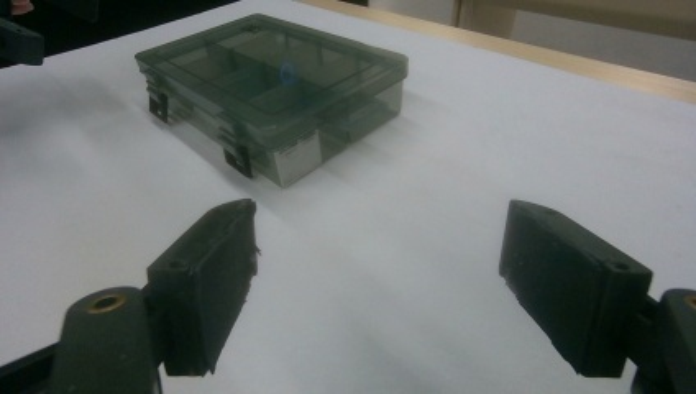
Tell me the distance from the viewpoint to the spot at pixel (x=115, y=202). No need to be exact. The camera is separated from the spot at pixel (x=115, y=202) by 10 inches.
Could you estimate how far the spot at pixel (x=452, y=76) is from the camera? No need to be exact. The camera sees the spot at pixel (x=452, y=76) at a depth of 14 inches.
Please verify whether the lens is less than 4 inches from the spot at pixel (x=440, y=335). no
